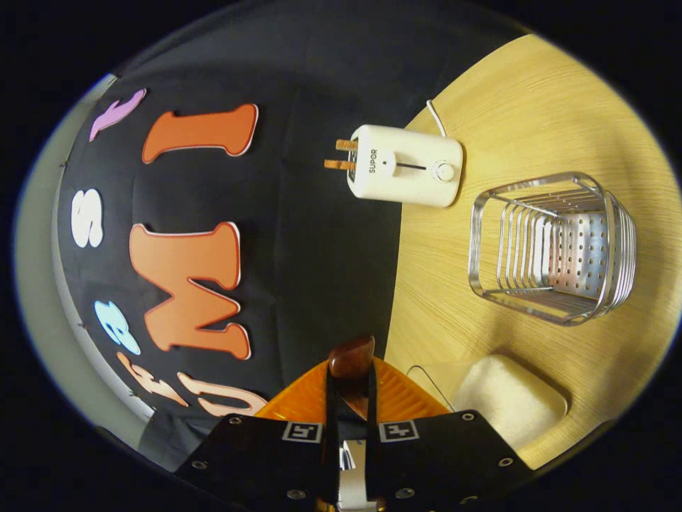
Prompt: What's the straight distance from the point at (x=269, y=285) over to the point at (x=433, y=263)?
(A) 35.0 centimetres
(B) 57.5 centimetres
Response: (A) 35.0 centimetres

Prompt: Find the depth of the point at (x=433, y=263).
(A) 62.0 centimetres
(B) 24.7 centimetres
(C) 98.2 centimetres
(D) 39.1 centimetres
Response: (D) 39.1 centimetres

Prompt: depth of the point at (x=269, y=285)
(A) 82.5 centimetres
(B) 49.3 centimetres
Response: (B) 49.3 centimetres

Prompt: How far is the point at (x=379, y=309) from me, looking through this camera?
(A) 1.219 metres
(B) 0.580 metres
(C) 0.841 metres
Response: (B) 0.580 metres

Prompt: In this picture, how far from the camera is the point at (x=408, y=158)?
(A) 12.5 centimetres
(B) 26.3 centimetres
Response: (B) 26.3 centimetres

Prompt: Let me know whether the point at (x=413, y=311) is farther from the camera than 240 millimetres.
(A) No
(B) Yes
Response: (B) Yes

